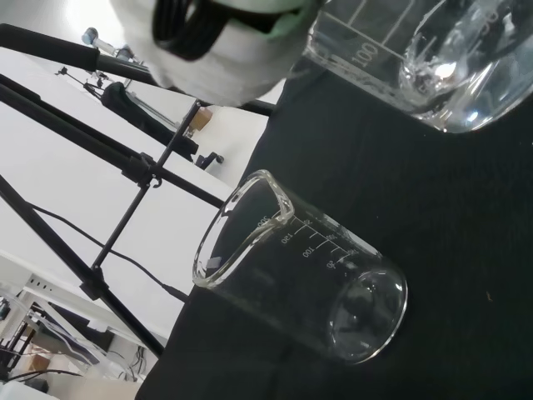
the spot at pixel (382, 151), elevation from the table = 0 cm
